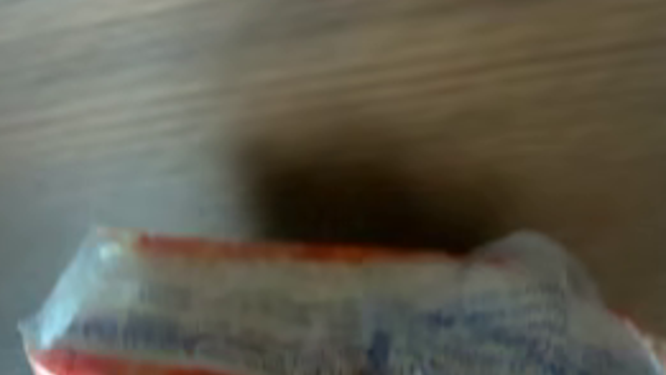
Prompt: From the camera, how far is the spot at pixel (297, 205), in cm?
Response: 11.6

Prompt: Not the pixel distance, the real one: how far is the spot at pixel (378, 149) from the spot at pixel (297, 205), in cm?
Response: 1.5

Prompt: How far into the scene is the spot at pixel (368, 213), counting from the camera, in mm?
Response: 114

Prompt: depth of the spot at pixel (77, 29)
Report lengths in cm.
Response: 10.8

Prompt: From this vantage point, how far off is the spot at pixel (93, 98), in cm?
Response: 11.3

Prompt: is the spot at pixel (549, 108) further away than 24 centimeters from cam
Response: No

